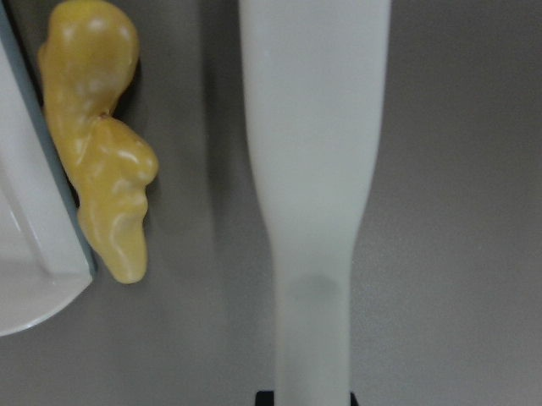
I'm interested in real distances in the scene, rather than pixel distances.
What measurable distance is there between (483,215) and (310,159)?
0.163 m

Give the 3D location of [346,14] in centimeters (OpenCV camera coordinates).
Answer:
(1.9, -4.8, 10.1)

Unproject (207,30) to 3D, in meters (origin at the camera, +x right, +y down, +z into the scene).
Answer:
(-0.030, -0.081, 0.186)

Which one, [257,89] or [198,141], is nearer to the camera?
[257,89]

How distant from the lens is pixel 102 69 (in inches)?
6.71

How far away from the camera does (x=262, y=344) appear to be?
0.257m

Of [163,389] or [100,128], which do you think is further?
[163,389]

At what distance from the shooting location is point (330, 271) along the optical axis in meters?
0.116

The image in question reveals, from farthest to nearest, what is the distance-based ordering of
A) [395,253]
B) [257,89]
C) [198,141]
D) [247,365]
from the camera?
[247,365] > [395,253] > [198,141] > [257,89]

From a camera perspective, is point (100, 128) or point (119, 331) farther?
point (119, 331)

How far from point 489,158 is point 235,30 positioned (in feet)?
0.492

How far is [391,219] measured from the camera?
0.738 ft

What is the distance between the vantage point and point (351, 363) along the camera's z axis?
0.867 feet

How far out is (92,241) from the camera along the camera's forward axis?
198 mm

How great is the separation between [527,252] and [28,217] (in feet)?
0.941

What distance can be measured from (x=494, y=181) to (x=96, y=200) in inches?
8.30

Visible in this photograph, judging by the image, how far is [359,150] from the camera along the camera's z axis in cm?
11.2

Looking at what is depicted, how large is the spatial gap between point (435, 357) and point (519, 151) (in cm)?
14.4

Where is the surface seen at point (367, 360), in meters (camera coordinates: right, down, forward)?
(0.064, 0.107, 0.264)

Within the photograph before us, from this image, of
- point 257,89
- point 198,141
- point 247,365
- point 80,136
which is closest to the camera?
point 257,89

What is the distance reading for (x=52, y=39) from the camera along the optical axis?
16.3cm

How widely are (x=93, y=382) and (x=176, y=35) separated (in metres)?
0.230

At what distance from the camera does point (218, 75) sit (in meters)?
0.194
